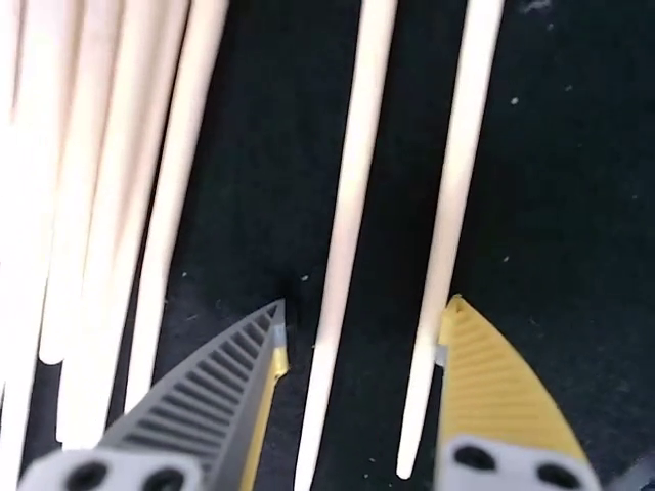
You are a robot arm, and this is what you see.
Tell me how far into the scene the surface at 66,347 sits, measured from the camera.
Around 0.124 m.
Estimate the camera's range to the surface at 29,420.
Around 0.140 m.
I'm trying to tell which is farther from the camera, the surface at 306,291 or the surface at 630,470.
The surface at 630,470.
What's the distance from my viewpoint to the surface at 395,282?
Around 0.115 m.
